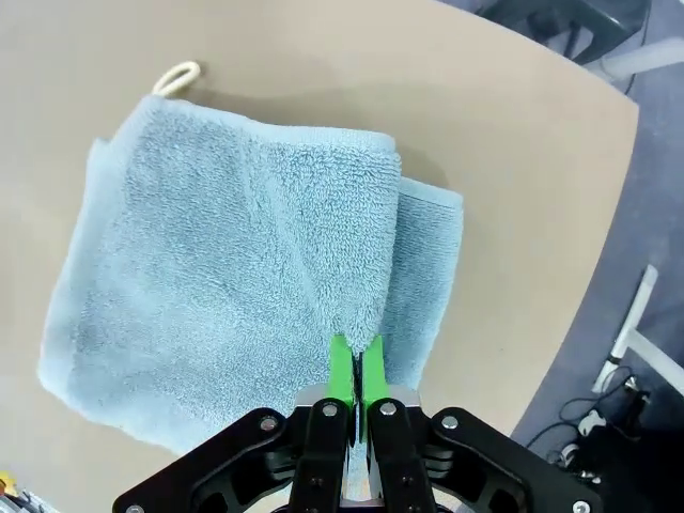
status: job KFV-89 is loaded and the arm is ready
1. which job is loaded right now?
job KFV-89
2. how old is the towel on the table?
i can't tell its age from a photo.
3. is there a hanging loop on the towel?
yes, there's a loop sticking out at one corner.
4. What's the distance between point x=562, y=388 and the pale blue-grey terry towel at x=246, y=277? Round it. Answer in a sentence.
The direct distance between point x=562, y=388 and the pale blue-grey terry towel at x=246, y=277 works out to 139 centimeters.
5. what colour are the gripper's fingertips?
they're bright green.
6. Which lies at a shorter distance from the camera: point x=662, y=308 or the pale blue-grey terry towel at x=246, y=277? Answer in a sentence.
Between point x=662, y=308 and the pale blue-grey terry towel at x=246, y=277, the lens is nearest to the pale blue-grey terry towel at x=246, y=277.
